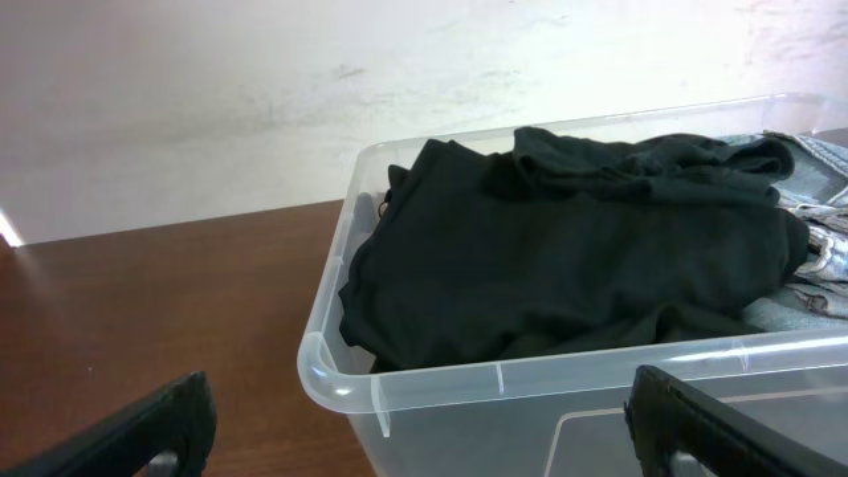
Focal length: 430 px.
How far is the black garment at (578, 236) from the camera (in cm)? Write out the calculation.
Actual span ≈ 22.2 cm
Endpoints: (352, 261), (792, 214)
Span in pixels = sqrt((792 - 352)^2 + (261 - 214)^2) = 443 px
Depth = focal length * actual span / span in pixels = 430 * 22.2 / 443 = 21.5 cm
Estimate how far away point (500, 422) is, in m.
0.164
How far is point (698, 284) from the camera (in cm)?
18.7
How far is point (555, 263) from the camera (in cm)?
19.9
